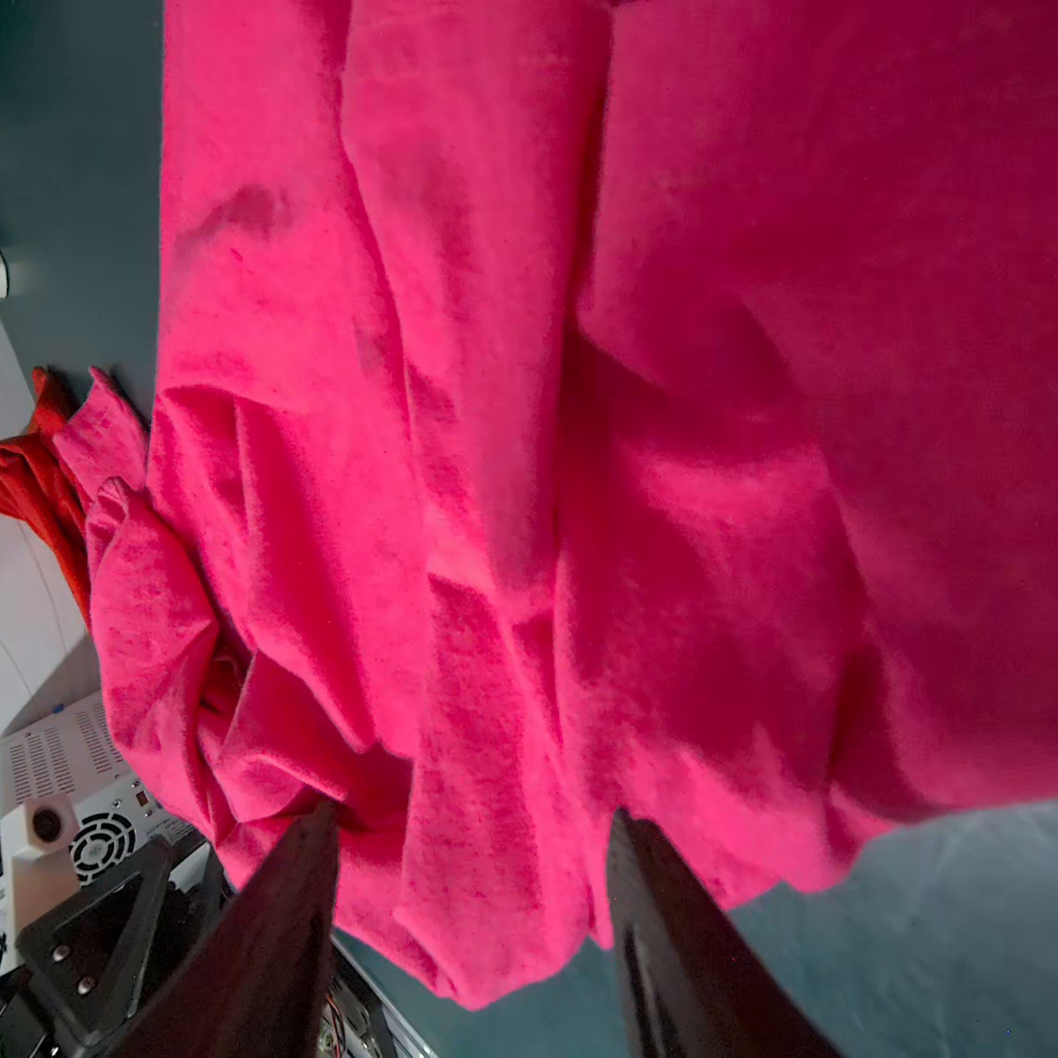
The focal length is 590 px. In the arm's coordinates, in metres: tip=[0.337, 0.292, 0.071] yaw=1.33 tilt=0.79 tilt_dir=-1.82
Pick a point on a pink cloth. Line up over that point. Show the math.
Pink cloth: at (713, 468)
Where the gripper would land: (568, 745)
Offset right in the picture ≈ 0.011 m
Offset up in the picture ≈ 0.053 m
Picture right, in the arm's axes = (cos(yaw), sin(yaw)) = (cos(1.33), sin(1.33)) = (0.238, 0.971)
Picture up, in the arm's axes = (-sin(yaw), cos(yaw)) = (-0.971, 0.238)
Move = offset right * picture right + offset up * picture up = 0.011 * (0.238, 0.971) + 0.053 * (-0.971, 0.238) = (-0.049, 0.023) m
Goal = tip + move = (0.337, 0.292) + (-0.049, 0.023) = (0.288, 0.315) m
Length of the move = sqrt((-0.049)^2 + 0.023^2) = 0.054 m
Lined up before moving (within 0.02 m)? 0.054 >= 0.02, so no
